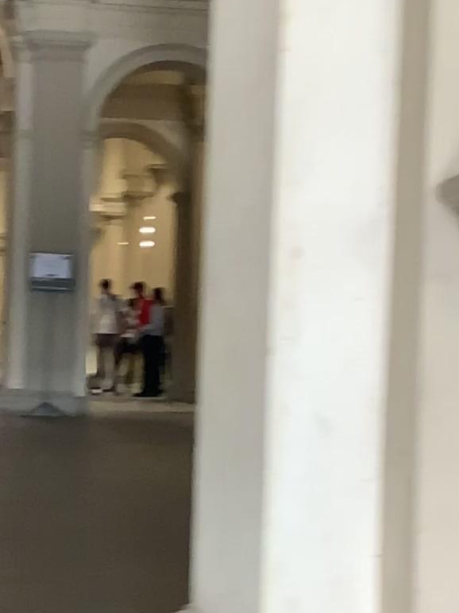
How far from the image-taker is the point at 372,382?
6.45ft

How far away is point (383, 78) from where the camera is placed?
78.8 inches

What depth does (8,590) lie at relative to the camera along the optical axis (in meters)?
3.83

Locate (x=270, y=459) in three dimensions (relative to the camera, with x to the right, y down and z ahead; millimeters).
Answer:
(62, 233, 1944)

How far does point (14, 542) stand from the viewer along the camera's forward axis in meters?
4.69

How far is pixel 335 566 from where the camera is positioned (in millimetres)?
1964

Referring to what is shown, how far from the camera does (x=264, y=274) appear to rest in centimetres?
197

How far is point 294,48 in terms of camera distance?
198 cm

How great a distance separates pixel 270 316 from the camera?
1959 mm

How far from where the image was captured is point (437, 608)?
74.5 inches
